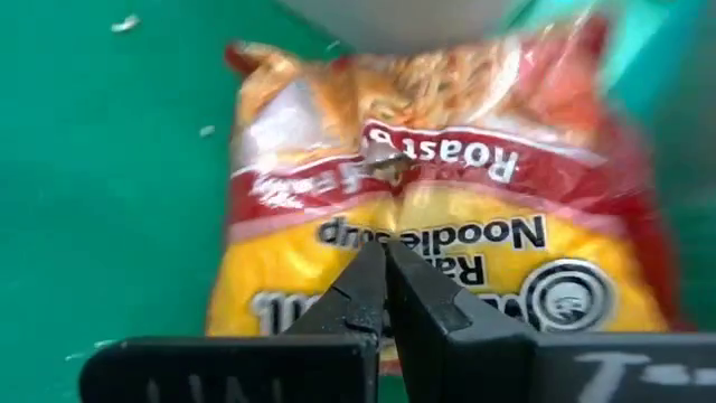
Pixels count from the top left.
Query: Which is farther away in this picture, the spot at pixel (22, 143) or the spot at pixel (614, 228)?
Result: spot at pixel (22, 143)
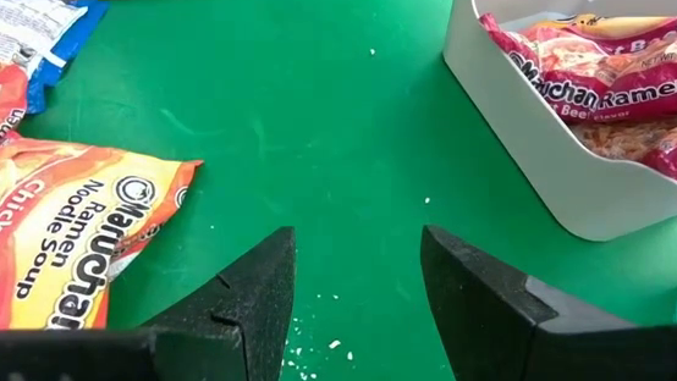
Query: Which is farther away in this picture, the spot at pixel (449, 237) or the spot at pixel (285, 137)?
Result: spot at pixel (285, 137)
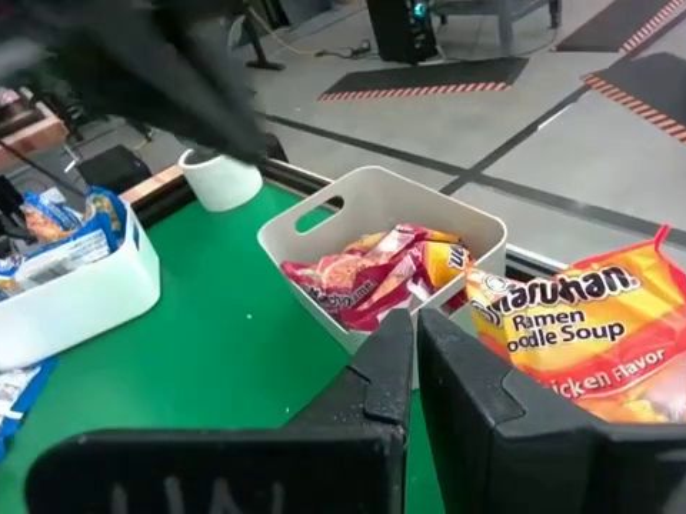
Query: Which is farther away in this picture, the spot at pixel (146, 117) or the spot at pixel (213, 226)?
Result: spot at pixel (213, 226)
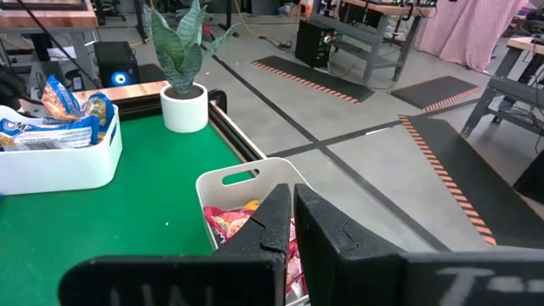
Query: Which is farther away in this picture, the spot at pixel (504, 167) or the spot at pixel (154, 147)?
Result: spot at pixel (504, 167)
